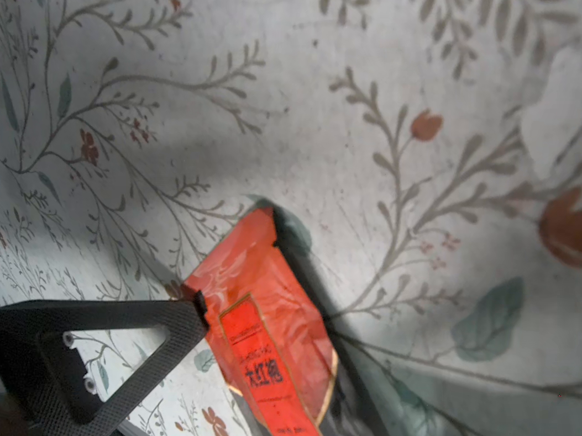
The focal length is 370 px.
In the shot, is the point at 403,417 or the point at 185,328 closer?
the point at 403,417

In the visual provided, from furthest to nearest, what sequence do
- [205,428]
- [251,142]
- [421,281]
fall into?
[205,428]
[251,142]
[421,281]

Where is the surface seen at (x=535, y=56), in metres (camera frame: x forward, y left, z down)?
(0.056, -0.040, -0.025)

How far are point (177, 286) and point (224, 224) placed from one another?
0.054 metres

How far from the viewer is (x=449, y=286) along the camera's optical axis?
0.077 meters

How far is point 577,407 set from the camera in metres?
0.063

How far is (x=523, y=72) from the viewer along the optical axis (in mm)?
57

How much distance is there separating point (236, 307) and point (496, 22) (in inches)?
3.99

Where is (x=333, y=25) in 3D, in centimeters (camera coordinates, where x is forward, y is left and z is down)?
(8.2, -1.0, -3.8)

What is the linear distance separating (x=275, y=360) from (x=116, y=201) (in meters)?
0.111

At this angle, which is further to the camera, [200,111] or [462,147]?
[200,111]

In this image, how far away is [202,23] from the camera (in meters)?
0.112

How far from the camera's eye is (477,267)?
0.234ft

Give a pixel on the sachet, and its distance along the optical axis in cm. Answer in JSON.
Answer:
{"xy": [269, 338], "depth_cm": 11.5}

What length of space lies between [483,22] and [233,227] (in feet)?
0.301

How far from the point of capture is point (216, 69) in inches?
4.43

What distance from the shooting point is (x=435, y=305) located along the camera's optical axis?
0.267 ft

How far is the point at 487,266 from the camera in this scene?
0.070 m
